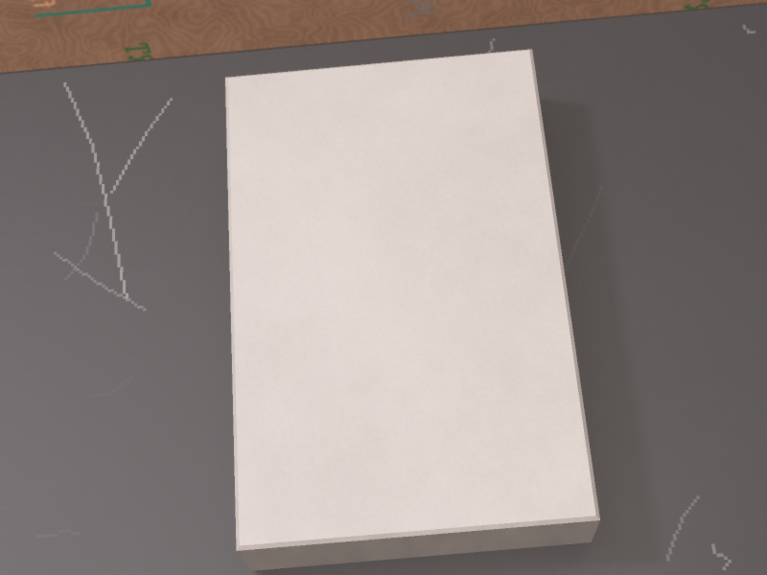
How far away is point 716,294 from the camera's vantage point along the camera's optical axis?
0.966ft

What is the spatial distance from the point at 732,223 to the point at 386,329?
0.298 feet

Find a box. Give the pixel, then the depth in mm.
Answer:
[400, 316], 273 mm

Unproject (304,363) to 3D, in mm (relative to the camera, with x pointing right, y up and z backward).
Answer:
(-17, -16, -270)

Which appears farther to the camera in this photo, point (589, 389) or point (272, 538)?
point (589, 389)

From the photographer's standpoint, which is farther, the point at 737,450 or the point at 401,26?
the point at 401,26

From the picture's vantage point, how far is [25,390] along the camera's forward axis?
0.294 metres

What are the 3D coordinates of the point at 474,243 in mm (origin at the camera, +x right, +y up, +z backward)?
(20, 10, -280)

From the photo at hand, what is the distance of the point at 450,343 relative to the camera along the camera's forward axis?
0.270 meters

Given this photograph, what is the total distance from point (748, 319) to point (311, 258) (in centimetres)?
10.2

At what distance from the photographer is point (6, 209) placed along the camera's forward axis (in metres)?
0.314

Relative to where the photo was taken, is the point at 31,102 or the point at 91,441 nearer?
the point at 91,441

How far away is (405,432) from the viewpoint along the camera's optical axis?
0.862 ft

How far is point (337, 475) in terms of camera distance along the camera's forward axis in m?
0.260

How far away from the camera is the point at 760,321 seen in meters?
0.291

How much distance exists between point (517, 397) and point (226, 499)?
6.9 cm

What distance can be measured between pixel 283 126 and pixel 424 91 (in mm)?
34

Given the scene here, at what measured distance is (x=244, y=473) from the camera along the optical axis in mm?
261
